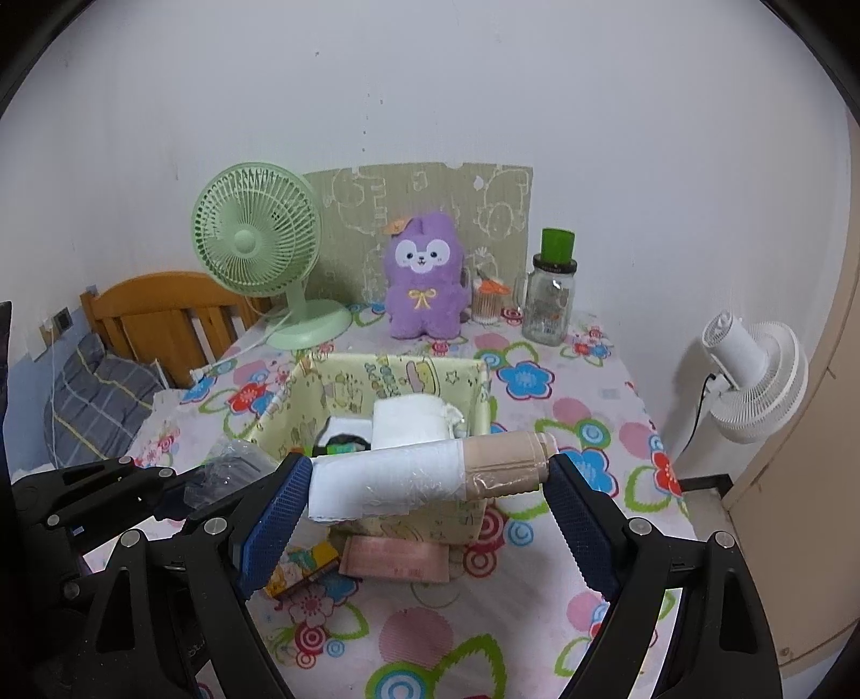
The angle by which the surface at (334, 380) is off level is 85°.
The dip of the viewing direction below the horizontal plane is 33°.
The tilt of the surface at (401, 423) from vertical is 87°.
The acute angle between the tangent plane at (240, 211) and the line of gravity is 12°.
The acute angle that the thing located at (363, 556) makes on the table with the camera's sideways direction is 2°.
